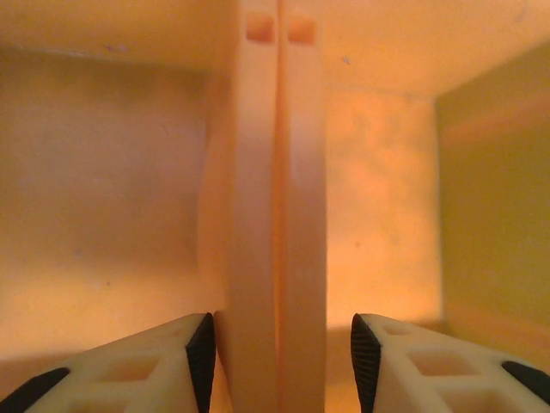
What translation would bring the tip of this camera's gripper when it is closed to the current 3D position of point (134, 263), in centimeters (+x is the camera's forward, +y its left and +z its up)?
(4.0, 5.9, 1.2)

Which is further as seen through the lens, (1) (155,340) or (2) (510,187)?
(2) (510,187)

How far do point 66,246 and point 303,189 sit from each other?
0.341 feet

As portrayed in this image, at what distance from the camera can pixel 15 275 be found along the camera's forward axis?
0.122 meters

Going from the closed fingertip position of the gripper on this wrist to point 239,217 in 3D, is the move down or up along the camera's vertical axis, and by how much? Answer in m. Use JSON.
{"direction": "up", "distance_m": 0.032}

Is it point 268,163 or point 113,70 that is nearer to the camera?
point 268,163

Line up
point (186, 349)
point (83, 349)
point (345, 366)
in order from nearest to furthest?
point (186, 349) → point (83, 349) → point (345, 366)

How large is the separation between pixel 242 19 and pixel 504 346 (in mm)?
163

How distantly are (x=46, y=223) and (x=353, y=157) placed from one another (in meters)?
0.134

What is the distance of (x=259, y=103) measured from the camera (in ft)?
0.239

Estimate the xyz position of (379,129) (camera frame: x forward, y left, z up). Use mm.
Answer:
(168, -51, 39)

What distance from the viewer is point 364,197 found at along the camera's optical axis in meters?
0.164

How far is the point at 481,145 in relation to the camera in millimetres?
148

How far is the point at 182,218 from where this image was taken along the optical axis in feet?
0.457

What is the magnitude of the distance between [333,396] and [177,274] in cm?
9.2

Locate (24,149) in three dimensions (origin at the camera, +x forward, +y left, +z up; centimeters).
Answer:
(12.5, 9.6, 2.2)

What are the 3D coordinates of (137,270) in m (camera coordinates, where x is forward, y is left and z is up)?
(0.134, 0.056, -0.025)

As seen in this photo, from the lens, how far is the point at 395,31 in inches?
4.82

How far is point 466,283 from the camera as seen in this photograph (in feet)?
0.527

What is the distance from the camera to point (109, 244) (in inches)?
5.18

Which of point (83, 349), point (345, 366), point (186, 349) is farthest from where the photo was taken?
point (345, 366)

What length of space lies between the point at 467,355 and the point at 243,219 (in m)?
0.053

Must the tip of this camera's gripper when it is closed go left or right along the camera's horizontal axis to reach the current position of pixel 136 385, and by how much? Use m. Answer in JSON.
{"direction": "left", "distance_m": 0.027}

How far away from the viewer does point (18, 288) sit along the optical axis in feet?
0.402

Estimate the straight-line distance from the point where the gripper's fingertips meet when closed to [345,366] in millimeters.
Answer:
81

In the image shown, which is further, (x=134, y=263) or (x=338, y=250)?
(x=338, y=250)

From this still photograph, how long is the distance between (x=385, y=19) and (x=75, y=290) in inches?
5.96
